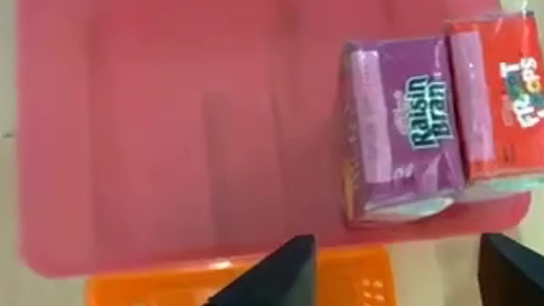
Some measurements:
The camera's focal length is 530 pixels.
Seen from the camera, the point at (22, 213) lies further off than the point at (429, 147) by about 3 in.
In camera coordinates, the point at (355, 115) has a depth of 8 in.
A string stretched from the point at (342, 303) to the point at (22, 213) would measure 7 in.
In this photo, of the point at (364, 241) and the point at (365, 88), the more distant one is the point at (364, 241).
